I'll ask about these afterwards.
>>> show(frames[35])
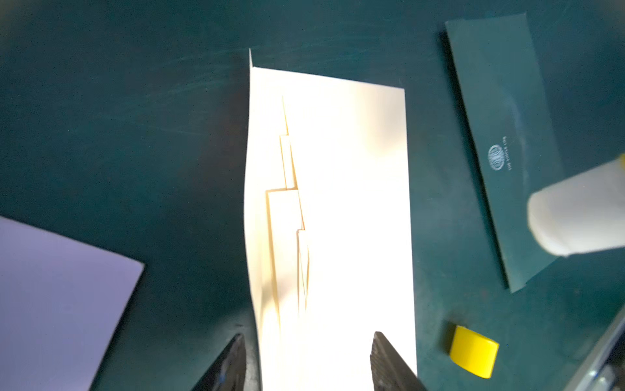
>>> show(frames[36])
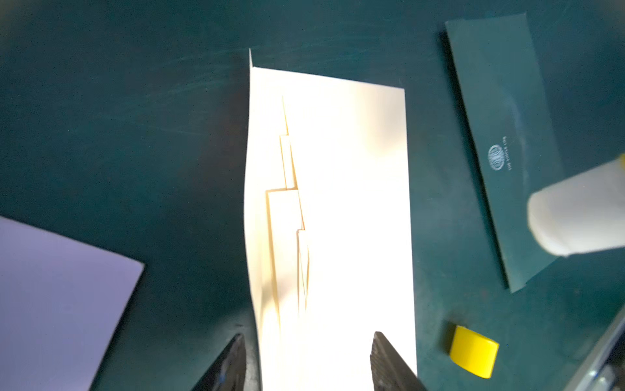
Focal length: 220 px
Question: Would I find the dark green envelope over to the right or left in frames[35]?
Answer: right

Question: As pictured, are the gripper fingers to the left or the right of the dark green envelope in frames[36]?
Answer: left

